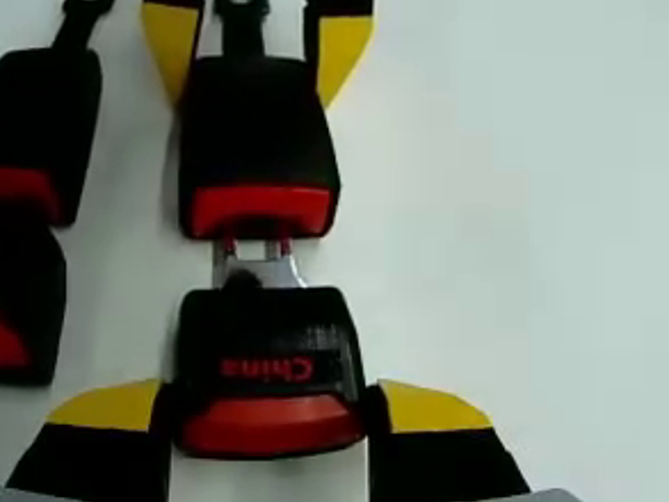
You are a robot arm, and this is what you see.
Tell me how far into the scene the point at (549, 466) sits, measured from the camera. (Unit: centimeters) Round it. About 15 cm
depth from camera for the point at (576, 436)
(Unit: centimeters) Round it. About 16 cm
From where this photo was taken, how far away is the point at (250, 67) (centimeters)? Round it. About 17 cm
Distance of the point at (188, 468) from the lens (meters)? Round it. About 0.13 m
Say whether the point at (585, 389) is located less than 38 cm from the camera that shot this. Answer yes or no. Yes
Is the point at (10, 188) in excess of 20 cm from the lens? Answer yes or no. No
